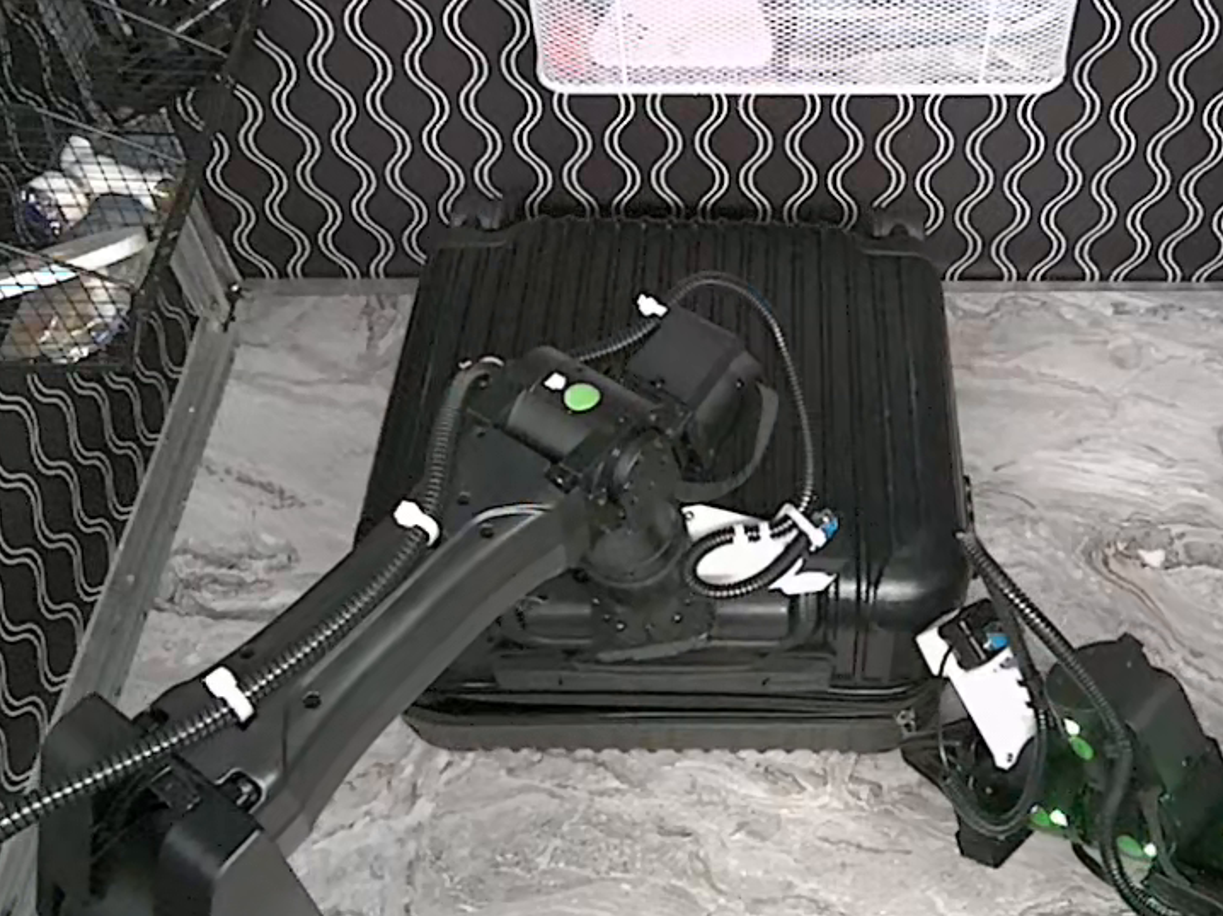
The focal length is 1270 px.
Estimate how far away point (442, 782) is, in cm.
91.8
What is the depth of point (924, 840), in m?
0.894
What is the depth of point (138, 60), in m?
0.959
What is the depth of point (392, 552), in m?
0.500
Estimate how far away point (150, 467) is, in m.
1.149
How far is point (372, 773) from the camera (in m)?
0.923
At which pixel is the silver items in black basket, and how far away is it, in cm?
(84, 223), 87.2 cm
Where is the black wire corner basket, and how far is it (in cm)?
(22, 196), 85.6 cm
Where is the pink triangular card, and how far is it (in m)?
(692, 4), 0.885 m
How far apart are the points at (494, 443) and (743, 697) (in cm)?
34.9
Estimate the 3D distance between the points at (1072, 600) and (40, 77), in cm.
91.2
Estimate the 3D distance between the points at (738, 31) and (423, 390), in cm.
33.4
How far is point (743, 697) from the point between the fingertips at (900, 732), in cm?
10.6
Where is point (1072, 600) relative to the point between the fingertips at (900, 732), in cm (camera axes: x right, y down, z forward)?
15.8, -6.2, 18.1
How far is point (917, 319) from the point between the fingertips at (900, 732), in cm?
28.9
